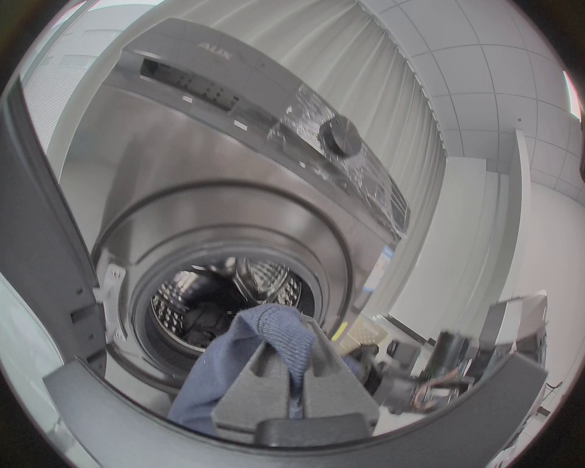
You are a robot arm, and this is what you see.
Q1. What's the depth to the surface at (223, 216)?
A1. Maybe 6.6 in.

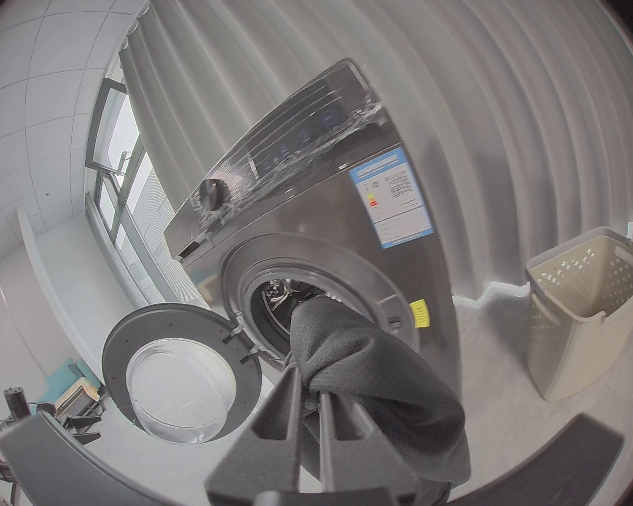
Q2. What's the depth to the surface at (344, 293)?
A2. Maybe 12.5 in.

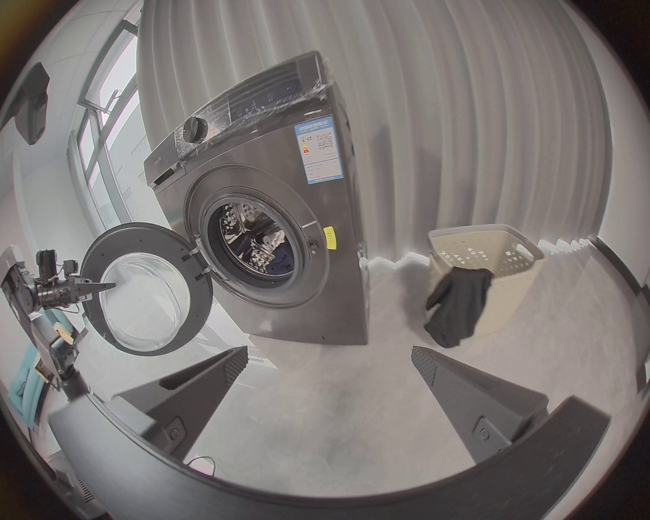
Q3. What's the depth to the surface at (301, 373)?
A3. Maybe 23.2 in.

